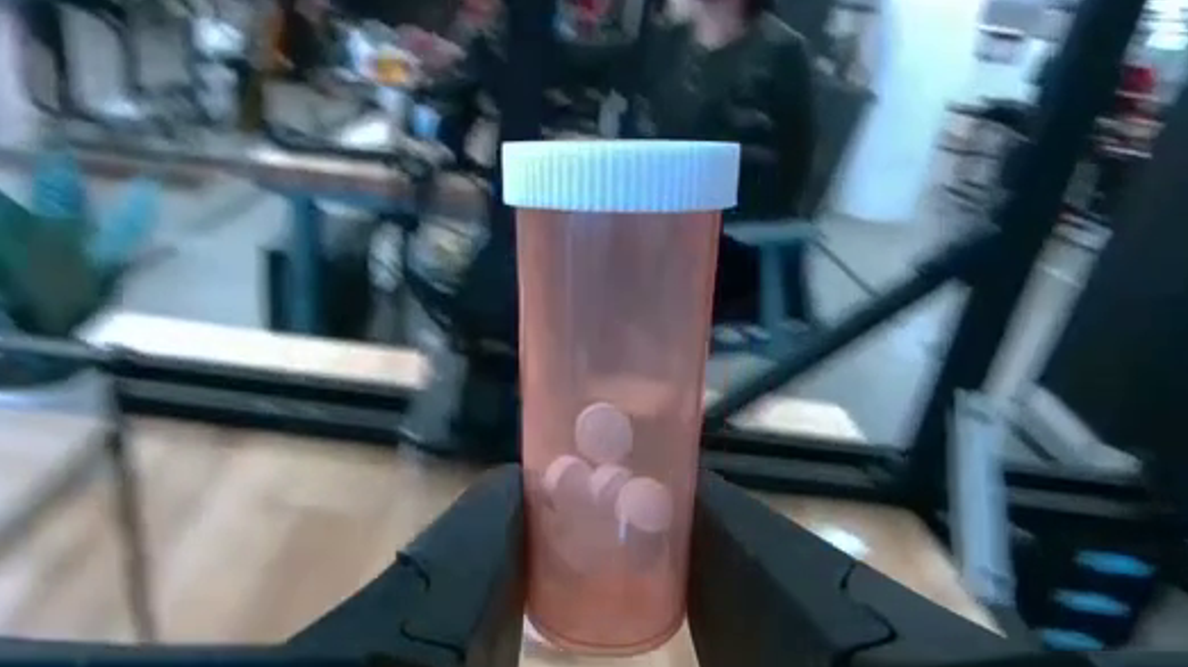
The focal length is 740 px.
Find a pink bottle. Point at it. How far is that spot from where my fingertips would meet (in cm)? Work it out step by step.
Where the fingertips would meet: at (614, 504), depth: about 11.0 cm
Pink bottle: at (620, 201), depth: about 7.9 cm
Forward = object depth - fingertip depth = 7.9 - 11.0 = -3.1 cm
Right of the fingertips: about -0.2 cm
Down from the fingertips: about -3.8 cm
Distance = sqrt(forward^2 + right^2 + down^2) = sqrt((-3.1)^2 + (-0.2)^2 + (-3.8)^2) = 4.9 cm
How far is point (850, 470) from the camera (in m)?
0.63
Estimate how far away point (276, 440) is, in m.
0.60
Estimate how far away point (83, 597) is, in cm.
42.4
